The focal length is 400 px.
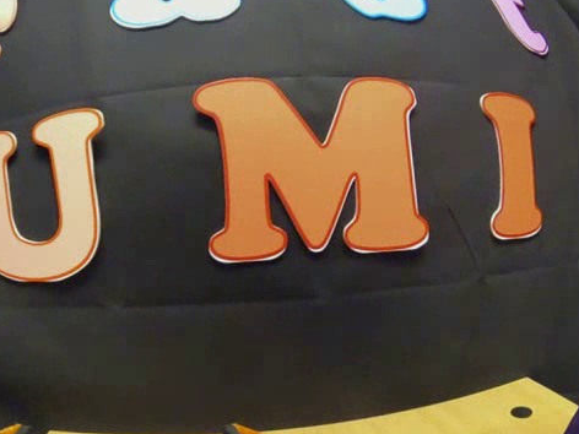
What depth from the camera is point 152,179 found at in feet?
2.021

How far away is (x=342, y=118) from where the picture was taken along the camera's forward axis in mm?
648

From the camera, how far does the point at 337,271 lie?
665 millimetres

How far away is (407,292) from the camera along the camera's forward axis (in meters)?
0.668

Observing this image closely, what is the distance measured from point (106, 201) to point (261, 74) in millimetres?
370

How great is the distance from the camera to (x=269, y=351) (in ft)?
2.169

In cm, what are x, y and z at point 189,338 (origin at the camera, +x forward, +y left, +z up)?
(63.2, 16.4, -24.0)

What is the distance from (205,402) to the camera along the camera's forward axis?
646mm

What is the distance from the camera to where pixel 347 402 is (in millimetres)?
706

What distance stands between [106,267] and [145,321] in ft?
0.421

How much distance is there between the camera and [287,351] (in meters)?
0.667

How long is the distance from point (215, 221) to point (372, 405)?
0.525 meters

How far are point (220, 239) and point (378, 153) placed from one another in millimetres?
315

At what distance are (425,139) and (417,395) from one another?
557mm

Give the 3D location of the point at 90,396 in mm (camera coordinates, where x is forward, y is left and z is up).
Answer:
(603, 357, -394)

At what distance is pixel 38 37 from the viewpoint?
609mm

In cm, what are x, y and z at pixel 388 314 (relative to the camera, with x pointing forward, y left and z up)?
(67.7, -18.8, -18.4)

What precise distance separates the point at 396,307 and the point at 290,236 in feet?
0.795
